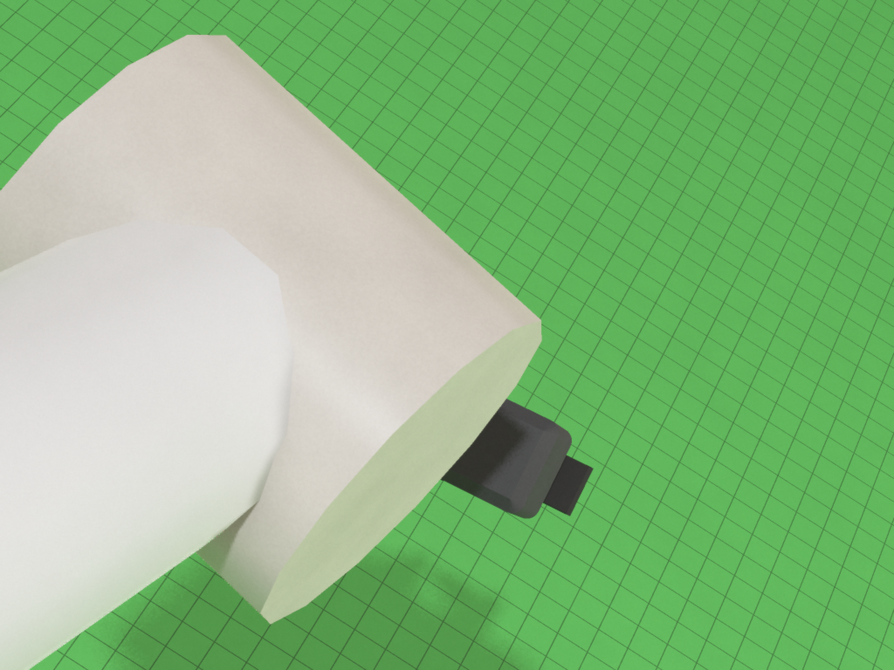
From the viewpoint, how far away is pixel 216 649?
44.90 inches

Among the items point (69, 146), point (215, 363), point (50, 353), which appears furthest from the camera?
point (69, 146)

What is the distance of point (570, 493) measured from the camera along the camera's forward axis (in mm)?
737

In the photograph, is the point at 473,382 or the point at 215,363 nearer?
the point at 215,363

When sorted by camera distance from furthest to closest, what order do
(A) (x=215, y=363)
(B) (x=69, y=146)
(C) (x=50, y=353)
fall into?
(B) (x=69, y=146), (A) (x=215, y=363), (C) (x=50, y=353)

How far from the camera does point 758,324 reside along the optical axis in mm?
1450

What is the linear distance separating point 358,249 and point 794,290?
94.5cm

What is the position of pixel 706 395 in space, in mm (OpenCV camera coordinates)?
(142, 33, 1391)

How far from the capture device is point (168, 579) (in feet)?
3.789

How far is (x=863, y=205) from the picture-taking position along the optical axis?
1.568 m

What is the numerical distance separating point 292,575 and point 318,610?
610 millimetres

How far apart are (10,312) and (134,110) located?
8.1 centimetres

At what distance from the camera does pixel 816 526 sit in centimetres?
136.0

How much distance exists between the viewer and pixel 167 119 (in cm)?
57.0

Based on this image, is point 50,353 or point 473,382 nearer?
point 50,353

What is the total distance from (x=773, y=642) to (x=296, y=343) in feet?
2.556

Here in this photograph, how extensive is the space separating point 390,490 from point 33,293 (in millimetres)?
116

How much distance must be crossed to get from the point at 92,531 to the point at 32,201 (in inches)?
4.18

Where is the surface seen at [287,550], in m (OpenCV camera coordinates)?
(-0.035, 0.047, 0.557)

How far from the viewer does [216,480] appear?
52.6 cm

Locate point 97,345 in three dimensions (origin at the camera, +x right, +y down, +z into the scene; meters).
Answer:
(-0.070, 0.002, 0.506)

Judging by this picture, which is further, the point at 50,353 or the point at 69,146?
the point at 69,146

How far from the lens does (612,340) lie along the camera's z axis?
1.389m
